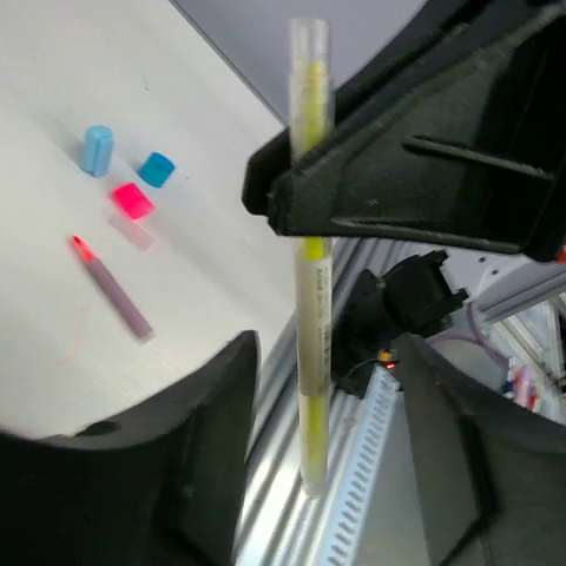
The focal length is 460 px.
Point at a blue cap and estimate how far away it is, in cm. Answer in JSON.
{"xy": [158, 168], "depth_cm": 45.0}
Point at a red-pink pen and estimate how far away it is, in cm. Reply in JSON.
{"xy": [96, 268], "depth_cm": 37.7}
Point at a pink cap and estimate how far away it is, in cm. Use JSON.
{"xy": [130, 199], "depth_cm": 42.4}
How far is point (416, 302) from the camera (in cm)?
49.0
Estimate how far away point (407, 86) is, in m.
0.102
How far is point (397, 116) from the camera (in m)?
0.102
